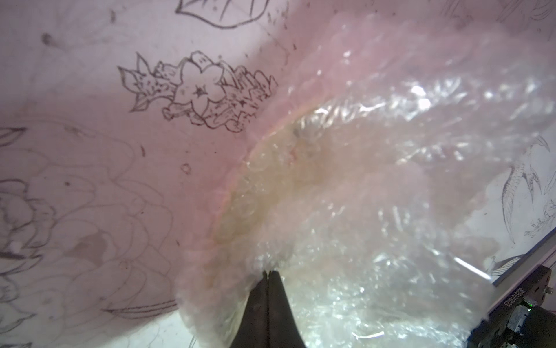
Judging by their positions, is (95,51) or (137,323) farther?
(137,323)

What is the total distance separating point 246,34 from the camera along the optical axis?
0.262 ft

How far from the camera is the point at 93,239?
7.5 centimetres

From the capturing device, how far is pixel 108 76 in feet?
0.219

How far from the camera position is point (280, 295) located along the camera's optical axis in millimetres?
75

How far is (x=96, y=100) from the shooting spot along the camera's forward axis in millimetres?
67

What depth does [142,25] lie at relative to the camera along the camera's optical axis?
67 mm

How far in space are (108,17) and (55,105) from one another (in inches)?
1.26

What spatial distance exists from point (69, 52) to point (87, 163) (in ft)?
0.110

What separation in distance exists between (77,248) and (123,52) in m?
0.070

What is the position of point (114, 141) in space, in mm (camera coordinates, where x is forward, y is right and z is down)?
(71, -57, -10)

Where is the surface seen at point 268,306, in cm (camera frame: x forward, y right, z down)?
(7.1, -0.1, 4.6)

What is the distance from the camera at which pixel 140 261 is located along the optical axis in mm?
83

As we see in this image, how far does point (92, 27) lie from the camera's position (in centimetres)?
6.3

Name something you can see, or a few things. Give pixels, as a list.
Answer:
- bubble wrap [391, 144]

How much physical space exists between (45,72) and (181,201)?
0.057 metres
